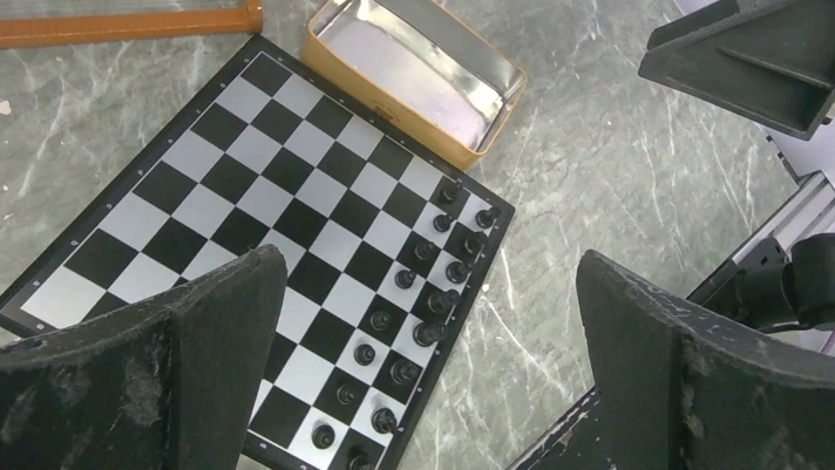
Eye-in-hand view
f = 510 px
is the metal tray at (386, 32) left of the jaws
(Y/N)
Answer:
Y.
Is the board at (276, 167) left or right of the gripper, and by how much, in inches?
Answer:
Looks like 5.3 in to the left.
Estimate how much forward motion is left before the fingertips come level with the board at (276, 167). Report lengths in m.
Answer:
About 0.193 m along the axis.
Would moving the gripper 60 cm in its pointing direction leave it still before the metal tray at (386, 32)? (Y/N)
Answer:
N.
